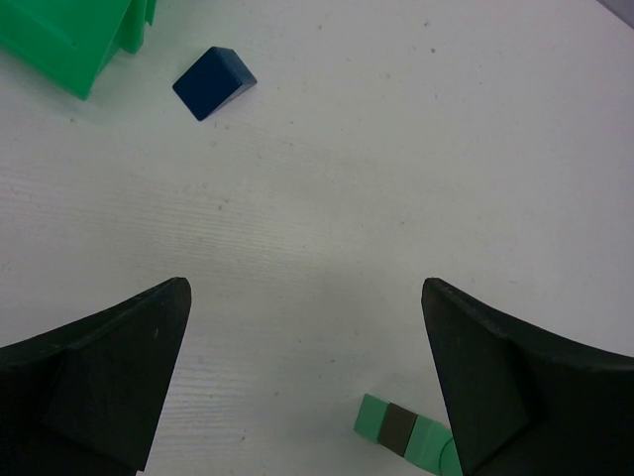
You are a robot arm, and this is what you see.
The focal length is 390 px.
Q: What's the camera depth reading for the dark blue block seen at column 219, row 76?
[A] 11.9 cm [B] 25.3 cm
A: B
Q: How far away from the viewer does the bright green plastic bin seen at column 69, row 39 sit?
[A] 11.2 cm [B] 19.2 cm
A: B
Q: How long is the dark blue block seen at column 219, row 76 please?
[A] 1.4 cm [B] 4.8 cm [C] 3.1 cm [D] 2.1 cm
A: B
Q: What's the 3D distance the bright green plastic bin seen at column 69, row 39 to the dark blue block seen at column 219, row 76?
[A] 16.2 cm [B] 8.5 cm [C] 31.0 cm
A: B
